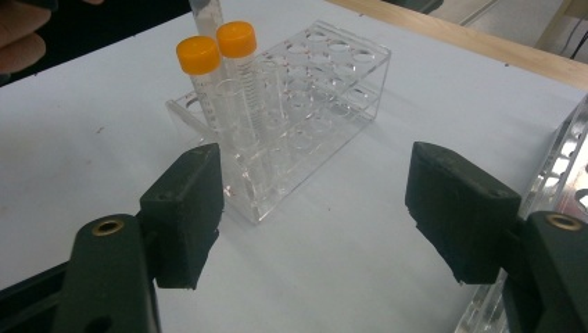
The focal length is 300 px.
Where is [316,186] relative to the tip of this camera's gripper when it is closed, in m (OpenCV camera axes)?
(0.010, 0.010, 0.130)

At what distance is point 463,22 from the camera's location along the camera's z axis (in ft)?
6.118

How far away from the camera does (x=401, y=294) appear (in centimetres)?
18.8

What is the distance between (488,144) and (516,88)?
101mm

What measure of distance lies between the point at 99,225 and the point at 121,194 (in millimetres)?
199

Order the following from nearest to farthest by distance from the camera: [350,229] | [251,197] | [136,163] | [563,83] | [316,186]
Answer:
[251,197] < [350,229] < [316,186] < [136,163] < [563,83]

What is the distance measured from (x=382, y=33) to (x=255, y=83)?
283mm

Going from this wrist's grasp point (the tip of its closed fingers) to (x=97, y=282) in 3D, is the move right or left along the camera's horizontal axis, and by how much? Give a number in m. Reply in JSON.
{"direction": "left", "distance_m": 0.043}

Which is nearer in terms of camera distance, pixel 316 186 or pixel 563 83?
pixel 316 186

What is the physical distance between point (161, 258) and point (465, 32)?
1.648 feet

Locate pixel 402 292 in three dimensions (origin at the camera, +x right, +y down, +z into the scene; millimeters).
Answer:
(69, 79, 189)

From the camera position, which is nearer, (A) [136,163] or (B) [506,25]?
(A) [136,163]

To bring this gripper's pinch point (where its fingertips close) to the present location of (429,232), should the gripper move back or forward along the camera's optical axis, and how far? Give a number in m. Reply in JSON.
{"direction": "back", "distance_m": 0.023}

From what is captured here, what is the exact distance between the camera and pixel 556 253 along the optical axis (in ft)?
0.187

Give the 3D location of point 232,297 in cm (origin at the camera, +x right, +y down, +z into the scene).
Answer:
(-3.9, 8.3, 19.1)

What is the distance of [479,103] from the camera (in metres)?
0.302

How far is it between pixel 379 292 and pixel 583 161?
0.436 ft

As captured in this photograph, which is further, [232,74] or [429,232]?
[232,74]

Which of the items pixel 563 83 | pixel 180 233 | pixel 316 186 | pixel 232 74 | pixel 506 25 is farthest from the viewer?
pixel 506 25

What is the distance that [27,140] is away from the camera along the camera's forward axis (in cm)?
28.4

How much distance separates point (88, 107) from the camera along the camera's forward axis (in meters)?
0.314

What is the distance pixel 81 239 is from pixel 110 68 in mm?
369

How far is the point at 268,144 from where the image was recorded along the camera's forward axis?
0.181 meters

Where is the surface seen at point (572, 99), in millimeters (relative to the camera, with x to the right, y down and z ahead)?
(279, -67, 300)

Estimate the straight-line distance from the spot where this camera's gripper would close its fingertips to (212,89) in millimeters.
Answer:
88

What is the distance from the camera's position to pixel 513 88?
0.314 meters

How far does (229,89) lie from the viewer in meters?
0.169
